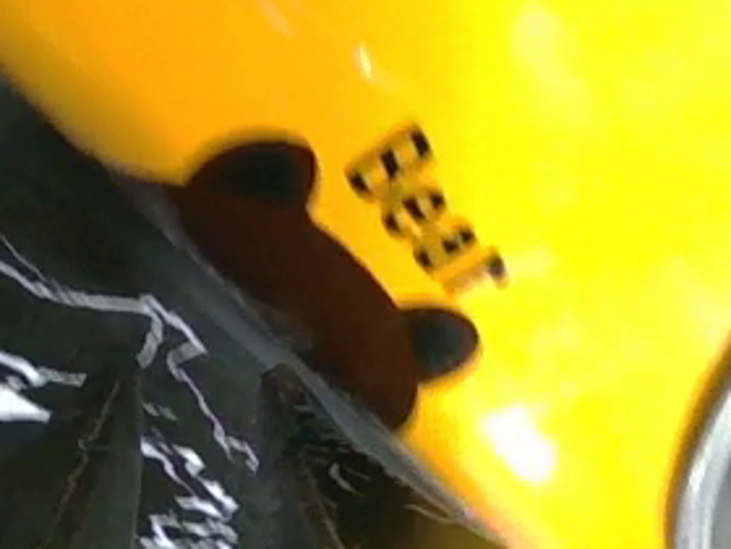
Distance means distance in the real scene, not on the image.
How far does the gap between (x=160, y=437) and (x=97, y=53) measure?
108mm

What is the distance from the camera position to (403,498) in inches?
3.75

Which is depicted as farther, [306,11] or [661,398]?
[661,398]

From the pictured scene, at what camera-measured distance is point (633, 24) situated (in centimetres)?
8.5

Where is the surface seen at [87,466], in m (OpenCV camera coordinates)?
(-0.028, 0.019, 0.099)

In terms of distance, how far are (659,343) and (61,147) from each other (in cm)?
8.5

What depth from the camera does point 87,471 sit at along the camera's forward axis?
0.098 m

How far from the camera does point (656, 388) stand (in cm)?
11.1

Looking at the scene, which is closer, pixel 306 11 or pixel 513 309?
pixel 306 11

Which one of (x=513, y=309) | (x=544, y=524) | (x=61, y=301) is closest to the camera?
(x=513, y=309)

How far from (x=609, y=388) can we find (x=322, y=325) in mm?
30

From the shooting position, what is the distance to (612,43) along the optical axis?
0.086m

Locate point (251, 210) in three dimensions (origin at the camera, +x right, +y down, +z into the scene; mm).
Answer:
(-11, -6, 96)

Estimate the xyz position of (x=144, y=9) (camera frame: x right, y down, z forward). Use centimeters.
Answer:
(-1.8, -2.2, 8.2)

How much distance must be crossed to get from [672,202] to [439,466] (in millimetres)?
42

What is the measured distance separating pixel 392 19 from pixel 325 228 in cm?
2.2

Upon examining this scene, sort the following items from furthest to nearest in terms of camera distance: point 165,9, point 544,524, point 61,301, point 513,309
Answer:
point 61,301 → point 544,524 → point 513,309 → point 165,9

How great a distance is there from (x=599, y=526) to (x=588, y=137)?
0.055m

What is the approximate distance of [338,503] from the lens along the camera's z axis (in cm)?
9.4

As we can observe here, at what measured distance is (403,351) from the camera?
0.353 feet

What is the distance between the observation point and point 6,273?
15.7cm

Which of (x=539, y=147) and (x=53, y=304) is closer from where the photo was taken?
(x=539, y=147)

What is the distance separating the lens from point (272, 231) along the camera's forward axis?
9.8 cm
